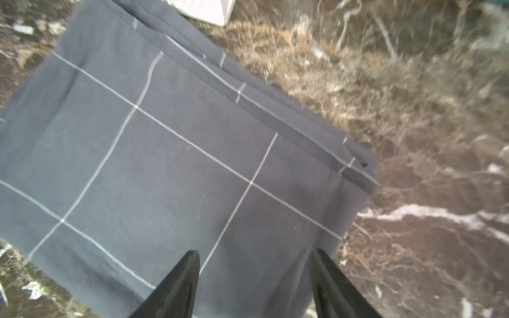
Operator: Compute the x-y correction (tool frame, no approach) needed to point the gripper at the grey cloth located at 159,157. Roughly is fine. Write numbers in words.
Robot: left: seven centimetres / up: three centimetres
